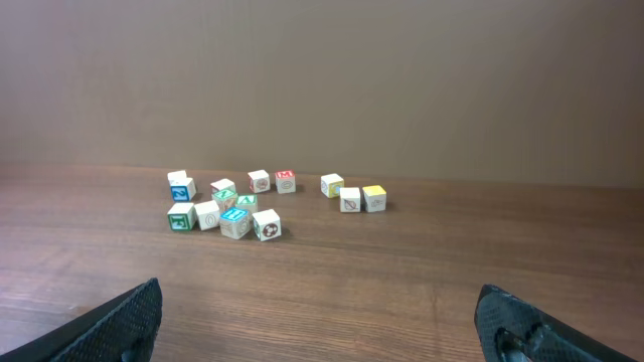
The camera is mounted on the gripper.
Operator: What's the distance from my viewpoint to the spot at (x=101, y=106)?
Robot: Approximately 26.0 in.
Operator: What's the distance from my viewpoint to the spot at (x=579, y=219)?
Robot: Approximately 18.8 in.
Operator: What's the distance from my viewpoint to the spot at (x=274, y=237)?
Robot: Approximately 17.8 in.
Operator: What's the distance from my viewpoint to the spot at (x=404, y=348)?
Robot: Approximately 11.5 in.
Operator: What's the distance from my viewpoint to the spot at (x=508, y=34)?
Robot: Approximately 19.8 in.
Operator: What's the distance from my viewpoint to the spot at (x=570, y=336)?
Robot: Approximately 2.5 in.
